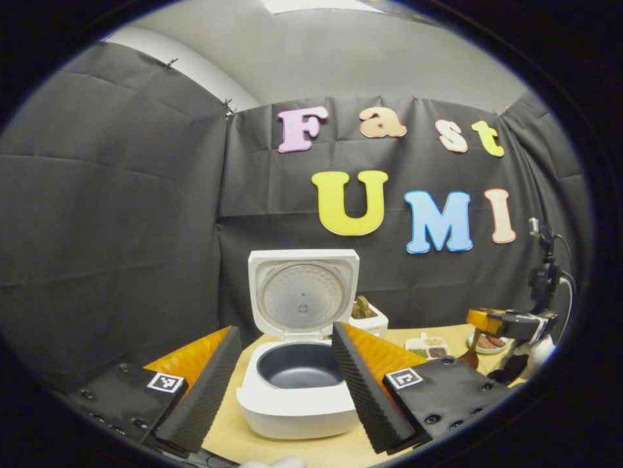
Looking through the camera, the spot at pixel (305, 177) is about 1042mm away.
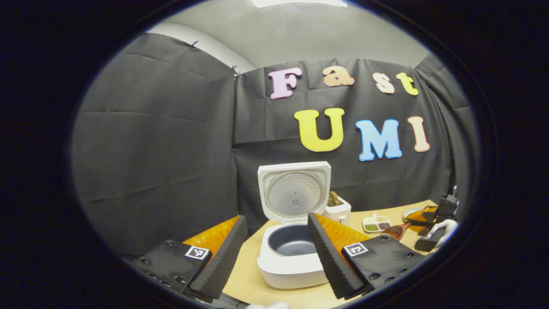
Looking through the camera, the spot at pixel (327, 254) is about 70mm away.
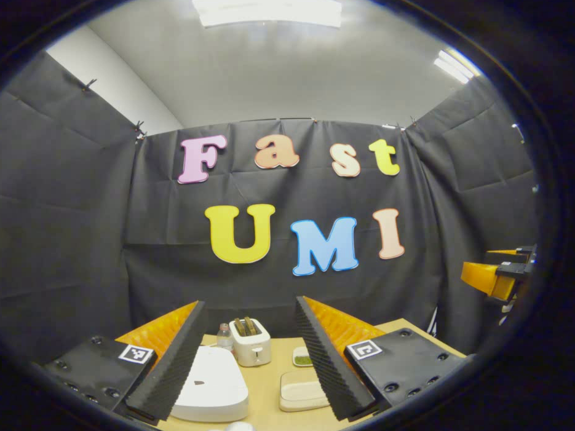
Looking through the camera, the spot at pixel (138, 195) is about 968mm away.
